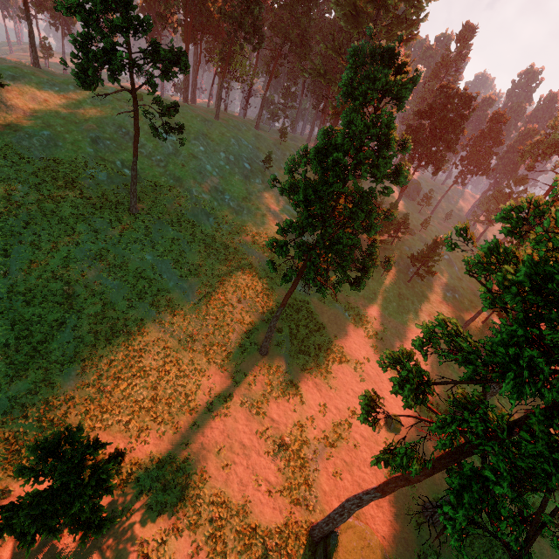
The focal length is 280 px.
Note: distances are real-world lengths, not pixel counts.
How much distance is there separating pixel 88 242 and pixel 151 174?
45.6ft

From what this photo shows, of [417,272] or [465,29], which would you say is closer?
[417,272]

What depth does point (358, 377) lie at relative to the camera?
29.2 metres

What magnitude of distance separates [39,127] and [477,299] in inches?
2674

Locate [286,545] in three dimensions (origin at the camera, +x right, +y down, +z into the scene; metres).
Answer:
(0.47, 16.74, 17.59)

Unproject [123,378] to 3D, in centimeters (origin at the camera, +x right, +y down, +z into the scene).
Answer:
(-1195, 760, 2142)

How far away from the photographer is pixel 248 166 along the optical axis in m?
46.8

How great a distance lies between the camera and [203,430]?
21109 mm

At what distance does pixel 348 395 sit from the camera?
27.4 meters

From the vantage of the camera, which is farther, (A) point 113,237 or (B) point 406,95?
(A) point 113,237

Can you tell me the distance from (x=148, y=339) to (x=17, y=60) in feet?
220

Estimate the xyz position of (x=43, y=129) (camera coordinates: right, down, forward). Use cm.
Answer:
(-2622, -1662, 3102)

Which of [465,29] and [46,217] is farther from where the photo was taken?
[465,29]

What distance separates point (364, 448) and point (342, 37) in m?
68.3

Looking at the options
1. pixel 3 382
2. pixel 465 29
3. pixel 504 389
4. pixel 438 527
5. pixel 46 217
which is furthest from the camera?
pixel 465 29

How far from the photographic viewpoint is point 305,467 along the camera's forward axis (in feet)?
69.2

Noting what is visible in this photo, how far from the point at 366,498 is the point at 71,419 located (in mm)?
19182

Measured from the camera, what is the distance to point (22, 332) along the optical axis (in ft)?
66.0

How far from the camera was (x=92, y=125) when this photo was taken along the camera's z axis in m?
34.9

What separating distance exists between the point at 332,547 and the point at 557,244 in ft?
65.7

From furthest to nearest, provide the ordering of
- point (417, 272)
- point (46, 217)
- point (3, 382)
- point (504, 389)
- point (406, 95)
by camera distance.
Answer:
point (417, 272) > point (46, 217) > point (3, 382) > point (406, 95) > point (504, 389)

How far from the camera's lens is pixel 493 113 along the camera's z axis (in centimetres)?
5838

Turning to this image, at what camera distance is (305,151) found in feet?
53.6
